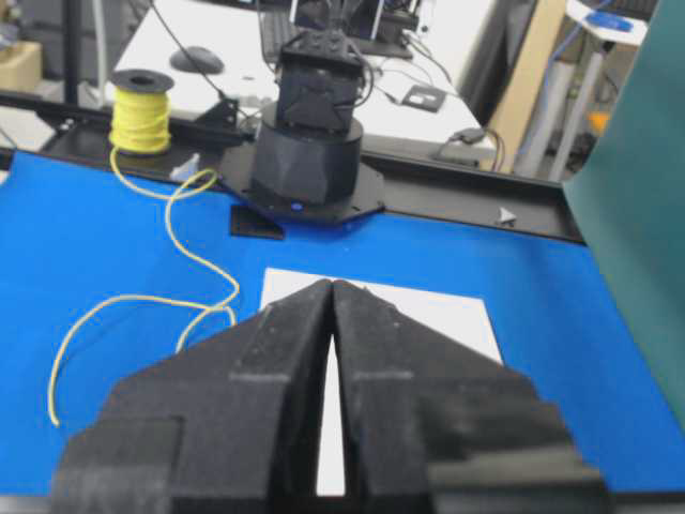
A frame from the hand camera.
Give an estimate of the distance between the yellow solder spool at pixel 141,109 and pixel 212,293. (in inches) Return JSON.
=> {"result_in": 11.4}
Okay, pixel 145,59 versus pixel 322,120: which one's closer to the camera? Return JSON.
=> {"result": "pixel 322,120"}
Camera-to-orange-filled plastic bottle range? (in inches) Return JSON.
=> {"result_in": null}
